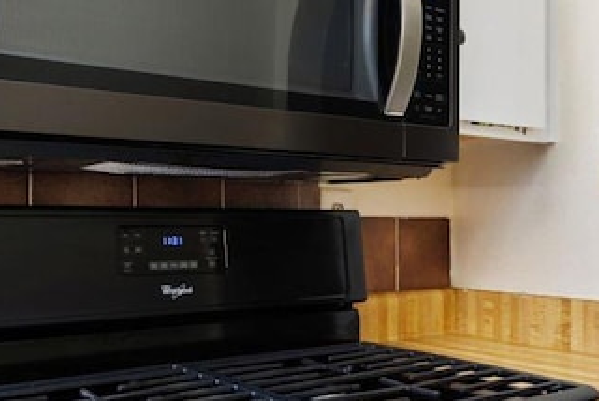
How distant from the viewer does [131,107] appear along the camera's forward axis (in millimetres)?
1009

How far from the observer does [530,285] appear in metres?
1.75

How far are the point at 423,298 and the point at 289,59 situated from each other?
0.90 m

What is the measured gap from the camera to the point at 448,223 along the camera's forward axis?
76.5 inches

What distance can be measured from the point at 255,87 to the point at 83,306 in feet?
1.45

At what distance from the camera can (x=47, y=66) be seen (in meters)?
0.96

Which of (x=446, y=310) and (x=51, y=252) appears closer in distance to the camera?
(x=51, y=252)

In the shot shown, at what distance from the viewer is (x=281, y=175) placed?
144cm

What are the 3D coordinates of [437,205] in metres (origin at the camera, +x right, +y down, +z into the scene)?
(0.35, 0.01, 1.93)

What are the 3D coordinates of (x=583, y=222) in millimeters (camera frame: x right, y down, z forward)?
(623, 47, 1632)

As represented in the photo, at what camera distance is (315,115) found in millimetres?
1138

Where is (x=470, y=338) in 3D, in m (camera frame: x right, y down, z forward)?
(0.41, 0.33, 1.83)

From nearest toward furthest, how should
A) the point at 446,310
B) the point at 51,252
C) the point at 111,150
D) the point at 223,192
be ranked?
1. the point at 111,150
2. the point at 51,252
3. the point at 223,192
4. the point at 446,310

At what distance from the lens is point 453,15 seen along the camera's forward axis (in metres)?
1.25

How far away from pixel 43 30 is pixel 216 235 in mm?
507

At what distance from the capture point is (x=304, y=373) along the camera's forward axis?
1.21m

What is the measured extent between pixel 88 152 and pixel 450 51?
0.58 metres

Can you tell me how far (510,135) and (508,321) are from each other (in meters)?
0.47

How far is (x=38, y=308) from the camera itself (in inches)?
47.7

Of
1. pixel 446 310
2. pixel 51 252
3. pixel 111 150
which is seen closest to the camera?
pixel 111 150

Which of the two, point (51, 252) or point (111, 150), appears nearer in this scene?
point (111, 150)

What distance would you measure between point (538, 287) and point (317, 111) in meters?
0.85

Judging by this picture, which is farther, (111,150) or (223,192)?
(223,192)
